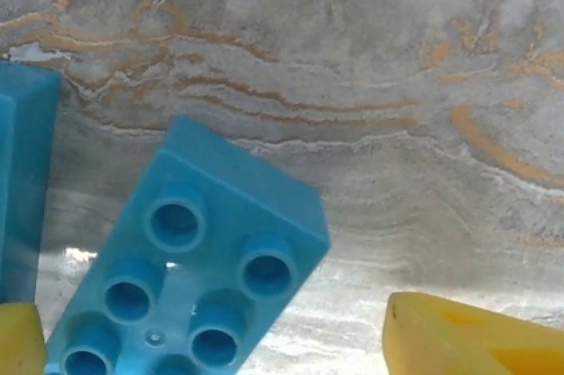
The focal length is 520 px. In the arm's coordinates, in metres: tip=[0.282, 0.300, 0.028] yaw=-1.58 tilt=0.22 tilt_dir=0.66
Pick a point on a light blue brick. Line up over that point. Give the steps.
Light blue brick: pixel (179, 298)
Spot straight below the gripper: (213, 321)
Offset right in the picture ≈ -0.005 m
Offset up in the picture ≈ 0.007 m
Picture right, in the arm's axes = (cos(yaw), sin(yaw)) = (cos(-1.58), sin(-1.58)) = (-0.009, -1.000)
Picture up, in the arm's axes = (-sin(yaw), cos(yaw)) = (1.000, -0.009)
Move = offset right × picture right + offset up × picture up = -0.005 × (-0.009, -1.000) + 0.007 × (1.000, -0.009) = (0.007, 0.005) m
Goal = tip + move = (0.282, 0.300) + (0.007, 0.005) = (0.289, 0.305) m
Length of the move = √(0.007² + 0.005²) = 0.009 m
Lined up before the move (within 0.02 m)? 0.009 < 0.02, so yes
